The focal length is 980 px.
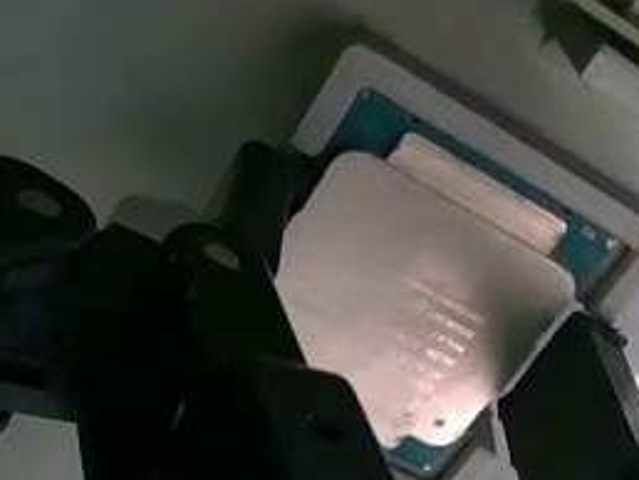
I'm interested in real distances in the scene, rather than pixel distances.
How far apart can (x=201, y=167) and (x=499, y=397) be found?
0.060 metres

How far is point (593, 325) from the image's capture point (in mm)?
145

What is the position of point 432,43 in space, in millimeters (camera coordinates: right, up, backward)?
(17, 29, -148)

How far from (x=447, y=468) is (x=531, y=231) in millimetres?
47

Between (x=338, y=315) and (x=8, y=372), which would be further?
(x=338, y=315)

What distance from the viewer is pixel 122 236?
11.8 centimetres

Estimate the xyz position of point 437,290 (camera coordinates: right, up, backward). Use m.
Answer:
(0.018, -0.008, -0.149)

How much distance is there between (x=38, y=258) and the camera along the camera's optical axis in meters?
0.100

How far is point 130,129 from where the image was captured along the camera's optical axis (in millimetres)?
157

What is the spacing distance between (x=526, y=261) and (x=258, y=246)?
46 millimetres

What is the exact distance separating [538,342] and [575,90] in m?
0.039

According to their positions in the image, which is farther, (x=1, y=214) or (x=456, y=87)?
(x=456, y=87)

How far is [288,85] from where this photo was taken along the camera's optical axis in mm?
152

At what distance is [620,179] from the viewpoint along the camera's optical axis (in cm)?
15.5

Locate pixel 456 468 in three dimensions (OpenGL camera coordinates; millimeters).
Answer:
(24, -40, -166)

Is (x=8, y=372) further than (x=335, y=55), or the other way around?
(x=335, y=55)

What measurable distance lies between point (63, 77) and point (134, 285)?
0.181ft

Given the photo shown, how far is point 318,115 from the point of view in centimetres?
14.2

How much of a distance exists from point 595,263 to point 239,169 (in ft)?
0.183

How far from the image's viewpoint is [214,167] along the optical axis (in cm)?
15.9

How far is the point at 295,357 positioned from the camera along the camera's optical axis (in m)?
0.099
